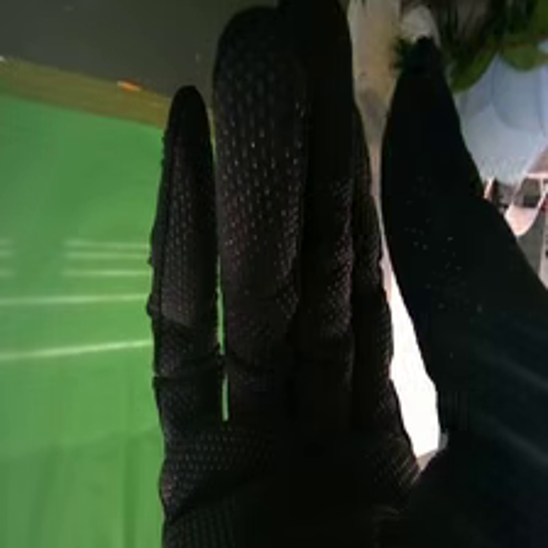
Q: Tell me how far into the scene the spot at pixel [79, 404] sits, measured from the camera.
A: Relative to the camera, the spot at pixel [79, 404] sits at a depth of 1080 millimetres.
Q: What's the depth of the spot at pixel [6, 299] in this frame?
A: From where the picture was taken, the spot at pixel [6, 299] is about 954 millimetres away.
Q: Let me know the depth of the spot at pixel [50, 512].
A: From the viewpoint of this photo, the spot at pixel [50, 512] is 1069 millimetres away.
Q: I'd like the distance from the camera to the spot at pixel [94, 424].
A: The spot at pixel [94, 424] appears at a camera distance of 1111 millimetres.
